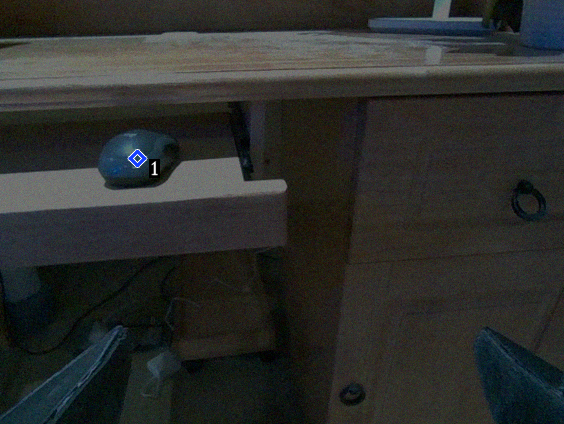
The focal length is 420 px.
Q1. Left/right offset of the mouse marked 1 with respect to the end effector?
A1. 10.6 cm left

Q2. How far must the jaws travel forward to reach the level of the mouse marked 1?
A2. ~23.7 cm

